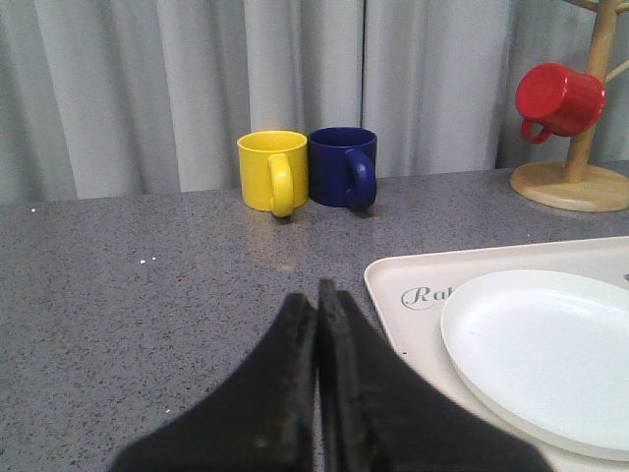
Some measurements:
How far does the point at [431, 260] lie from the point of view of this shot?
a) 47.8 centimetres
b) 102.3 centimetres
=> a
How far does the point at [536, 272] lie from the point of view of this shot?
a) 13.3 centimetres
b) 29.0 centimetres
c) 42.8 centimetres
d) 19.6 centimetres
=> c
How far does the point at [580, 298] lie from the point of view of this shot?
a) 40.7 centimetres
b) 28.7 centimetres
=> a
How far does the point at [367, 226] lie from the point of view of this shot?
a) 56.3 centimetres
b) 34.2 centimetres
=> a
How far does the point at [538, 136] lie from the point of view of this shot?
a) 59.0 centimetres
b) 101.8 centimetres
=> a
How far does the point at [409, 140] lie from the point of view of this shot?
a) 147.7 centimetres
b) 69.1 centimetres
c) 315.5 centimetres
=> b
